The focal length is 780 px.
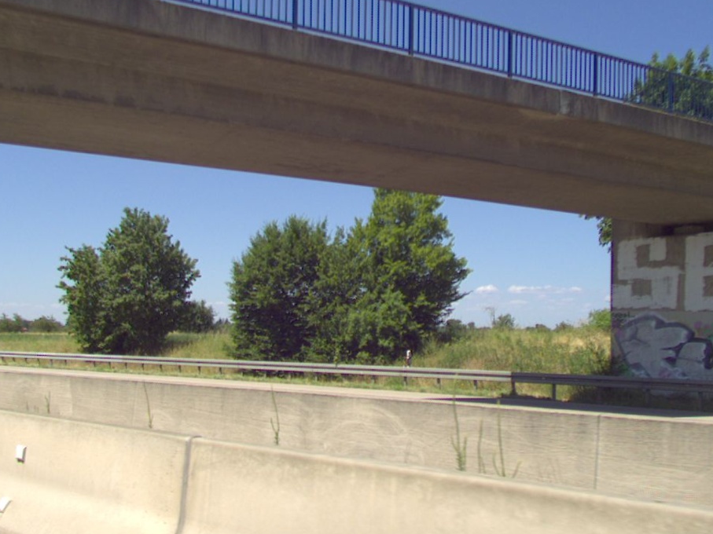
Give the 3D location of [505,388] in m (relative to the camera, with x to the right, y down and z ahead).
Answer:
(5.04, 4.05, 26.82)

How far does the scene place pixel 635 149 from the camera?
18678 mm

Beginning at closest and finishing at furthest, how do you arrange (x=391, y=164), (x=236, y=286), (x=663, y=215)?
(x=391, y=164), (x=663, y=215), (x=236, y=286)

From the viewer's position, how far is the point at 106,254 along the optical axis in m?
47.0

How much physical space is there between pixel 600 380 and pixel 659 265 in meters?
4.60

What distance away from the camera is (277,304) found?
33.7 meters

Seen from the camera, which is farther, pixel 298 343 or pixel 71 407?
pixel 298 343

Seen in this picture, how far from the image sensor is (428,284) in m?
34.9

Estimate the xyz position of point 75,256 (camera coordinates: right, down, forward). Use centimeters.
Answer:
(-1664, -62, 4563)

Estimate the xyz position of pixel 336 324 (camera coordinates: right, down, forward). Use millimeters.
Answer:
(-881, 2409, 33198)

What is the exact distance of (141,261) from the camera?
143 ft

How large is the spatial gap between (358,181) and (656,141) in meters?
6.82

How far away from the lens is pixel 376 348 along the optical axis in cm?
3275

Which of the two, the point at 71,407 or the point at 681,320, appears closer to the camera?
the point at 71,407

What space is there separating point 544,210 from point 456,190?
12.4 feet

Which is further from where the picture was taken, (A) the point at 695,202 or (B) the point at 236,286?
(B) the point at 236,286

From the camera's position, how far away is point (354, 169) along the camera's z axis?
1761 cm

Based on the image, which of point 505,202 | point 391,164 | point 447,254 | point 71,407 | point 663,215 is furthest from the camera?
point 447,254

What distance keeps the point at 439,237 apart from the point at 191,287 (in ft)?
63.6

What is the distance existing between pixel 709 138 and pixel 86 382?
15.3 meters

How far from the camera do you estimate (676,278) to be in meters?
24.3

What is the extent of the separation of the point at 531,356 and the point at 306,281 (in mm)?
12200

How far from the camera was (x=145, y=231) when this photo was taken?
4400cm
